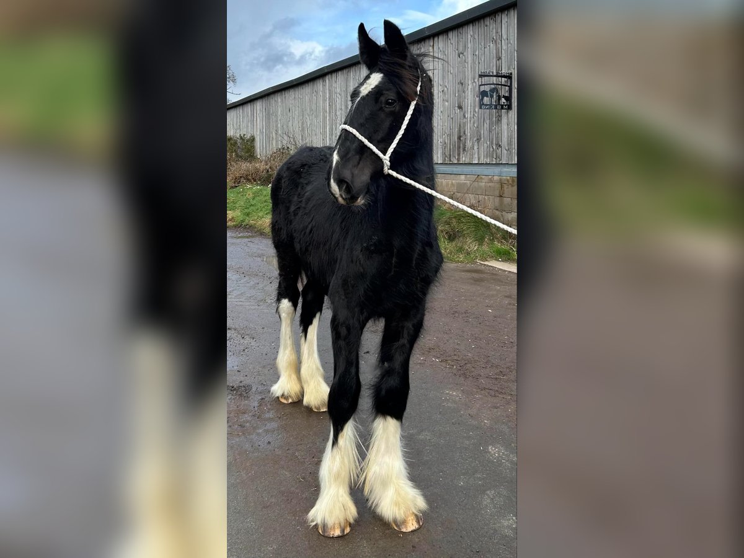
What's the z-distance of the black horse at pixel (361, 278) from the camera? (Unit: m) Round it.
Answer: 2.87
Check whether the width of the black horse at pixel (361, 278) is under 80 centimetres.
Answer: yes
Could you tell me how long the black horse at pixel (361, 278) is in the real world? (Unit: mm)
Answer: 1950
